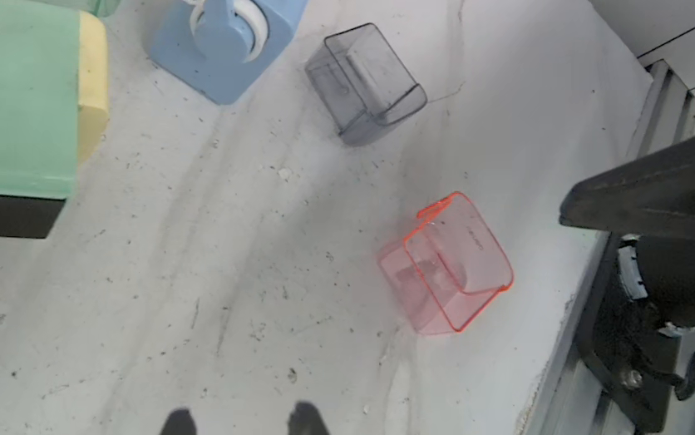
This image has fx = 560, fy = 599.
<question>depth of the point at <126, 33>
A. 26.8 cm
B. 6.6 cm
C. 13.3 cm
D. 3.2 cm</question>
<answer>A</answer>
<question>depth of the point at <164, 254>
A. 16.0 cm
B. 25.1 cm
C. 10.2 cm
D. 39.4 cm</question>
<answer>B</answer>
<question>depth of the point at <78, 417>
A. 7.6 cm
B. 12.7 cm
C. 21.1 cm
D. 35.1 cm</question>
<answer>C</answer>
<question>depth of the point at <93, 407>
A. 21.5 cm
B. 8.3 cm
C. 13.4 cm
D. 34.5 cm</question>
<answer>A</answer>
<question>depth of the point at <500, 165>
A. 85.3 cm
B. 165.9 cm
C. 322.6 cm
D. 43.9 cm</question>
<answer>D</answer>
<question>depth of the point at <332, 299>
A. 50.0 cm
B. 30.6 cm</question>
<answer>B</answer>
